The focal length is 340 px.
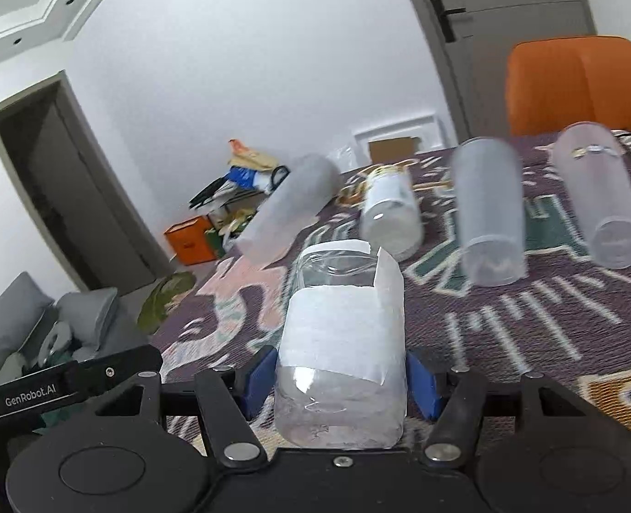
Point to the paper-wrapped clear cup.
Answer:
[340,335]

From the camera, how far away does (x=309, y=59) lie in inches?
60.49

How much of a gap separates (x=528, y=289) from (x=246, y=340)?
0.26 m

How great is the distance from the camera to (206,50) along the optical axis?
1.64 m

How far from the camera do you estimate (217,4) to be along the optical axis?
145.0 centimetres

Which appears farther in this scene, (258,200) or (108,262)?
(108,262)

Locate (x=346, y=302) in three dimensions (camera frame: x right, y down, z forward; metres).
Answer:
(0.012, 0.018, 0.135)

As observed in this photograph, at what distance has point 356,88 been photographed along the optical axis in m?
1.56

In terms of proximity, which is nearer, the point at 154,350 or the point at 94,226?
the point at 154,350

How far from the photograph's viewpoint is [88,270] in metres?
2.71

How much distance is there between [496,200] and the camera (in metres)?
0.25

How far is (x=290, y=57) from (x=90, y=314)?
1587 mm

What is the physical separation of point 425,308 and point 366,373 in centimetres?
17.1

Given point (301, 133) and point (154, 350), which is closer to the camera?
point (154, 350)

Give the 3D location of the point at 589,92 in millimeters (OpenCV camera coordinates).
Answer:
(602, -385, 518)

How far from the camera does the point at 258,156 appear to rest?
188.6 cm

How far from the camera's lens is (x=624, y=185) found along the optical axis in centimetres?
19.0

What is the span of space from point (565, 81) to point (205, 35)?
179.7 cm
